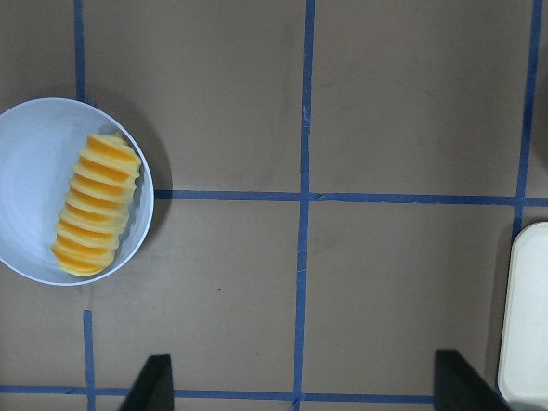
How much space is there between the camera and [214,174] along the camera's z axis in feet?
1.57

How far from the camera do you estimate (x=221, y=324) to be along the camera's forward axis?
19.74 inches

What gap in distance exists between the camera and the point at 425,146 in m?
0.47

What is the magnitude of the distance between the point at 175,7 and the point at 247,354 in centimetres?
39.4

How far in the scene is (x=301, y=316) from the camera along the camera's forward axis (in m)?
0.50

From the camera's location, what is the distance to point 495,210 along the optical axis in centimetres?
48.3

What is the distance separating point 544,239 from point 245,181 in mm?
341

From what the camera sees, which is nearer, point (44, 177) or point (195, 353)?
point (44, 177)

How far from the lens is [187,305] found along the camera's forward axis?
1.635 ft

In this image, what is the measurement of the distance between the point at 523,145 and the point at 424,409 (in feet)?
1.07

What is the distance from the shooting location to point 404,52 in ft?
1.50

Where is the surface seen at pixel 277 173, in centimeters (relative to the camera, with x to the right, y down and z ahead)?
(0.4, -3.5, 47.7)

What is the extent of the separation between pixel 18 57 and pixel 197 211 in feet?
0.83

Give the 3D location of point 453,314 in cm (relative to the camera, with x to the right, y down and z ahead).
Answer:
(20.7, 12.7, 50.0)

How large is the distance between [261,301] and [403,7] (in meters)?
0.35

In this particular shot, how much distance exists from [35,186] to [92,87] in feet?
0.42

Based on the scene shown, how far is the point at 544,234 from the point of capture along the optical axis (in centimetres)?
48.5

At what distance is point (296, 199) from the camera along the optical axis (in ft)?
1.58

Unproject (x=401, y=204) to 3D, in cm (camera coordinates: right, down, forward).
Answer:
(14.2, -0.1, 48.2)

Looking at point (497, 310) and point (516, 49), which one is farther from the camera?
point (497, 310)

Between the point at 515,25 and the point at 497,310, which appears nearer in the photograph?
the point at 515,25
